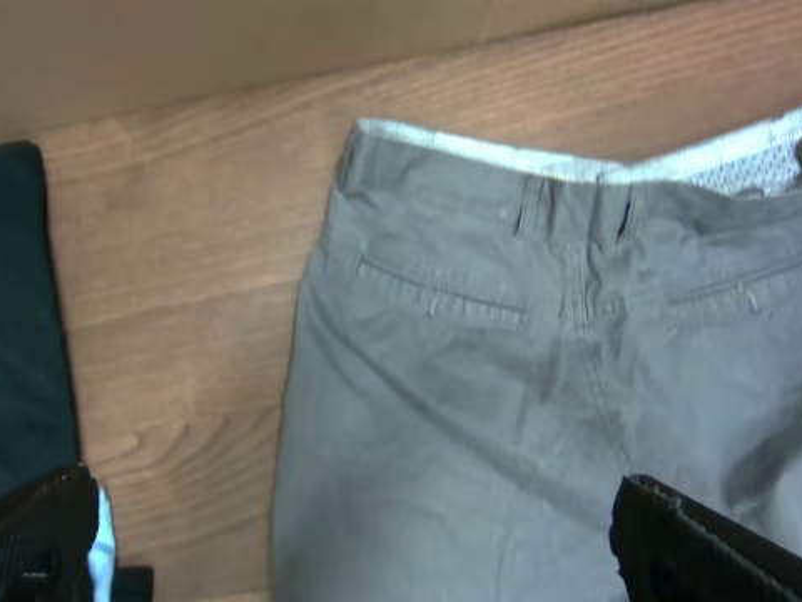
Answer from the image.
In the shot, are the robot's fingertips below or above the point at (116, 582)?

above

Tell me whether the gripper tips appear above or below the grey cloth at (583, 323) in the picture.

below

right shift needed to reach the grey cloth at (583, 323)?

yes

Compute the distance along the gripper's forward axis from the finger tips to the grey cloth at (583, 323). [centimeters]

29.0 cm

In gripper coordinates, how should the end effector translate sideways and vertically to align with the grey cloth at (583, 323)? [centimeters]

17.0 cm to the right and 12.2 cm down

